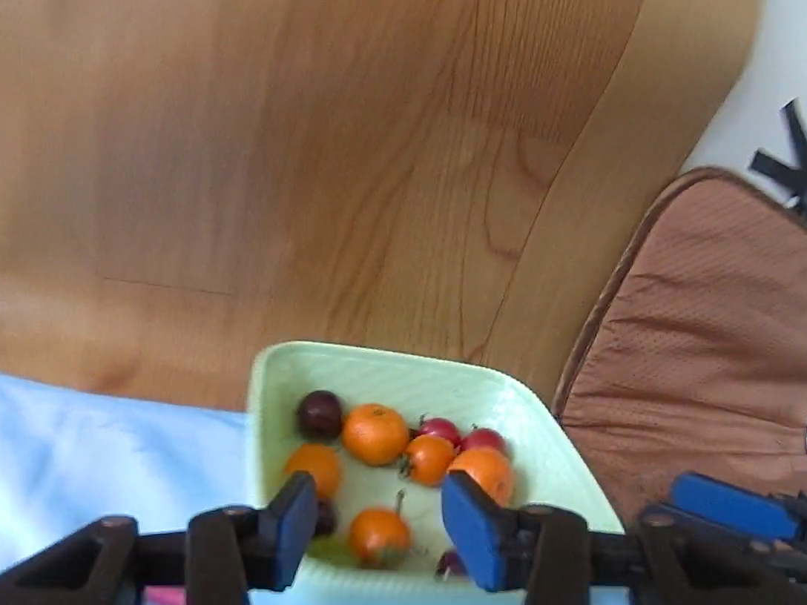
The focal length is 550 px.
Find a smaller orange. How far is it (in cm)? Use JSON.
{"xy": [499, 476], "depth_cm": 28.4}
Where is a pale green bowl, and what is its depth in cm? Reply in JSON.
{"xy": [417, 385], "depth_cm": 33.6}
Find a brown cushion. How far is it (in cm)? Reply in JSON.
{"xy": [709, 349], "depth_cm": 40.0}
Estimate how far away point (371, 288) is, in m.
0.347
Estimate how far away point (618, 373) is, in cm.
39.2
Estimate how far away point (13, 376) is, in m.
0.281
